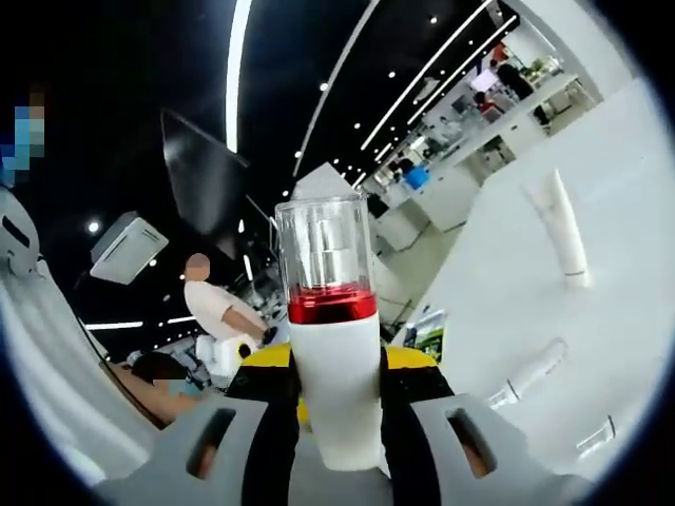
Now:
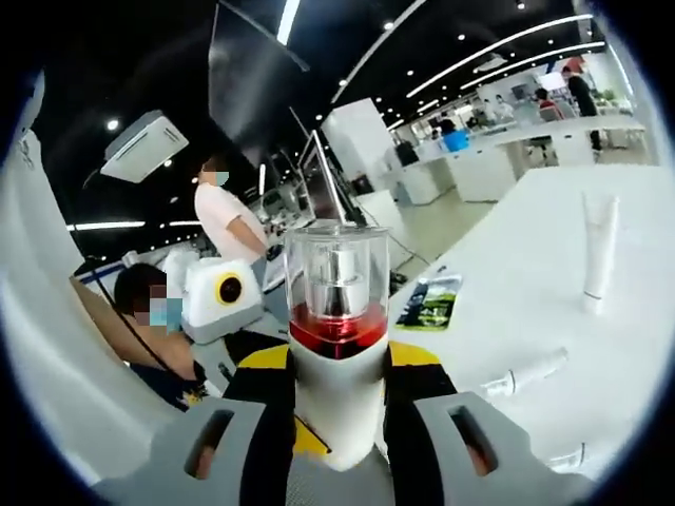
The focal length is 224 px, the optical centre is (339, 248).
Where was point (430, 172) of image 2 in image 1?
[403, 215]
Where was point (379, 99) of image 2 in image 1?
[336, 160]
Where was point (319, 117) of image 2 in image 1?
[285, 193]
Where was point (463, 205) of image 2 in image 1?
[443, 235]
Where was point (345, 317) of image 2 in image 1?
moved
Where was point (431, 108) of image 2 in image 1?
[387, 152]
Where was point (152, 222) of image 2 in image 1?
[150, 322]
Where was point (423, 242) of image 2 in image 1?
[412, 287]
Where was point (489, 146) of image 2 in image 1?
[449, 169]
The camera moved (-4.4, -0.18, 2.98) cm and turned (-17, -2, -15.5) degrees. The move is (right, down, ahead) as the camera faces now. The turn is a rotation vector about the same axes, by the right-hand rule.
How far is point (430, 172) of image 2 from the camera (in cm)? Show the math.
Match in image 1: (403, 215)
Lens distortion: too large to triangulate
Estimated depth ≈ 344.8 cm
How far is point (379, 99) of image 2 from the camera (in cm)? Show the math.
Match in image 1: (336, 160)
Lens distortion: too large to triangulate
Estimated depth ≈ 447.7 cm
